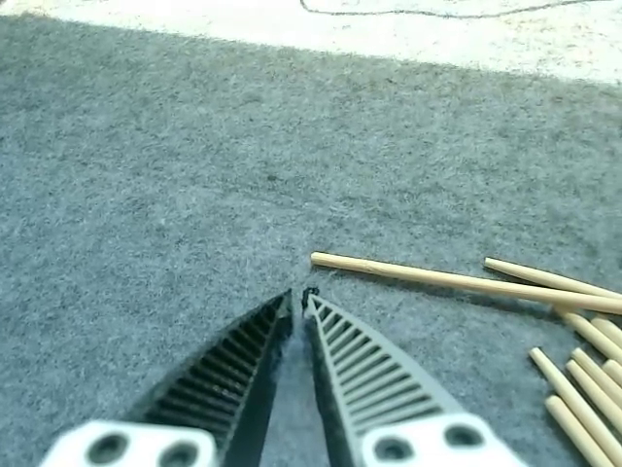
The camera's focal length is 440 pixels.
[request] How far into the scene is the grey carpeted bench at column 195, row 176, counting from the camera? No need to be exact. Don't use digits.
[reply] twenty-four centimetres
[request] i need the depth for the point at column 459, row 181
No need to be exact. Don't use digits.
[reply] twenty-one centimetres
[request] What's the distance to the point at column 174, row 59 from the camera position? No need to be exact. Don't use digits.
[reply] thirty centimetres
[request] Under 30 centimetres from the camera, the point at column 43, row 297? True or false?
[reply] true
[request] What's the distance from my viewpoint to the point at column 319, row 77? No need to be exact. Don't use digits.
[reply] twenty-seven centimetres
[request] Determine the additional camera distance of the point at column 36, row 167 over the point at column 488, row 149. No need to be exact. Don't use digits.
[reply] five centimetres
